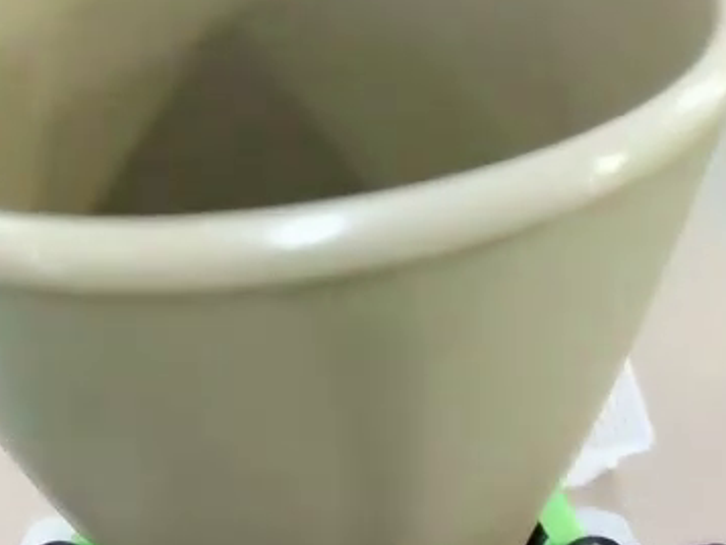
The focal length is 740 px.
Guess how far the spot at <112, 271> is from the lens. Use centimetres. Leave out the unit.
4.6
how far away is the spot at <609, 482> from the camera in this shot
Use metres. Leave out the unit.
0.413
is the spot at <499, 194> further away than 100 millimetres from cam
no
